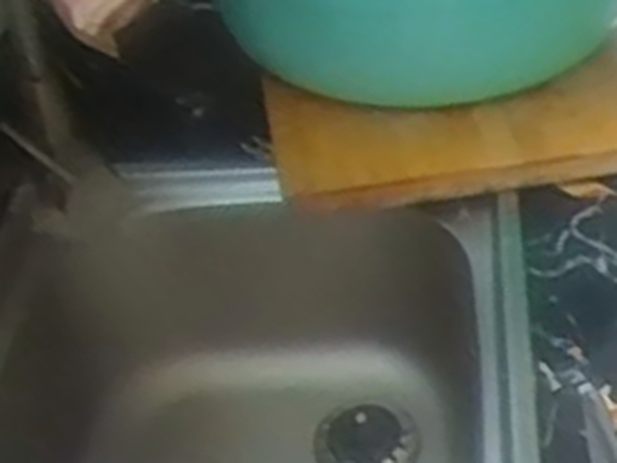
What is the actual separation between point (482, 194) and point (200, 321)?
0.777ft

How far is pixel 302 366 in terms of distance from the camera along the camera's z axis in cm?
105.0

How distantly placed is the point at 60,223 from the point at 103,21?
0.901 feet

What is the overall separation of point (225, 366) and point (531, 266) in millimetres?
277

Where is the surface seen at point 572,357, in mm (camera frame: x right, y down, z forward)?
(159, 76, 805)

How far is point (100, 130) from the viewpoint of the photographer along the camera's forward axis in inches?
42.50

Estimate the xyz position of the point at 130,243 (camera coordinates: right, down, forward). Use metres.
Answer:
(-0.127, 0.009, 0.986)

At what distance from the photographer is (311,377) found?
105.2 cm

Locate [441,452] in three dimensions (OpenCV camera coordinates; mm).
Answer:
(97, 161, 984)

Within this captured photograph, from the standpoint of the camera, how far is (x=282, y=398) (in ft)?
3.440

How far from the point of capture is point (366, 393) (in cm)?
105.7

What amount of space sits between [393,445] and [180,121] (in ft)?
1.063

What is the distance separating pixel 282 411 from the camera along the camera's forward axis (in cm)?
104.9

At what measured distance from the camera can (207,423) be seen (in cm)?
103.7

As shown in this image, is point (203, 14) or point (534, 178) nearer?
point (534, 178)

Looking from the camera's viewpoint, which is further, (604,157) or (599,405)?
(604,157)

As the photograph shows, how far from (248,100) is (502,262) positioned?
0.318 metres

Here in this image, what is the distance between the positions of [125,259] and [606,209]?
0.346 metres

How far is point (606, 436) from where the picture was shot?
745mm

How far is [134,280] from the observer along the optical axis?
99.8 centimetres

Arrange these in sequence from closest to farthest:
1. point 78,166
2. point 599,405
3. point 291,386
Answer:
1. point 599,405
2. point 78,166
3. point 291,386

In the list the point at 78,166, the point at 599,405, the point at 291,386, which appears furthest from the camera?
the point at 291,386
